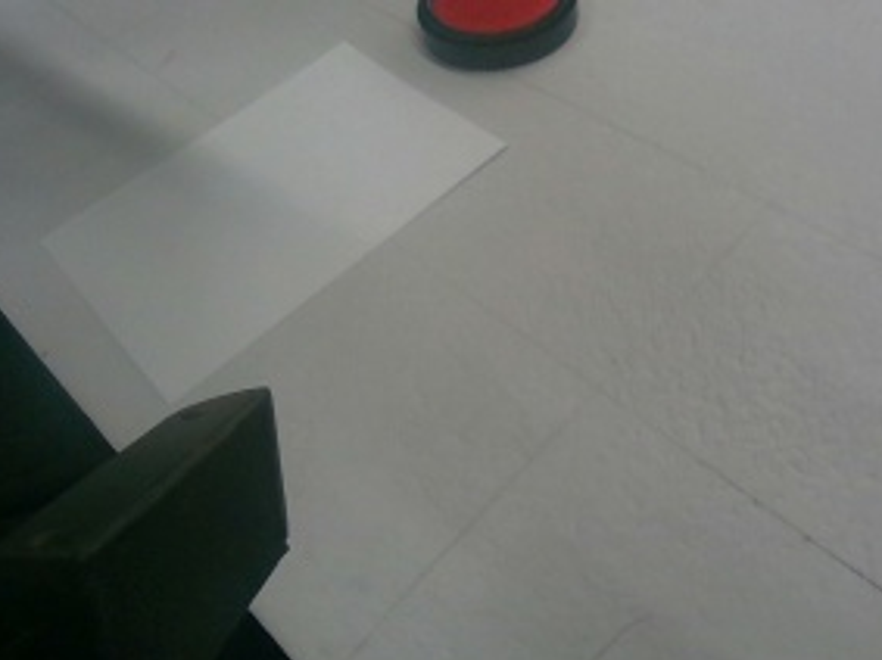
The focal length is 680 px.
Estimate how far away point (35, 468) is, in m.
0.203
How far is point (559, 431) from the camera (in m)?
0.194
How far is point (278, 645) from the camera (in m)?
0.171
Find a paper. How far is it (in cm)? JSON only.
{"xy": [275, 213], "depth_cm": 25.0}
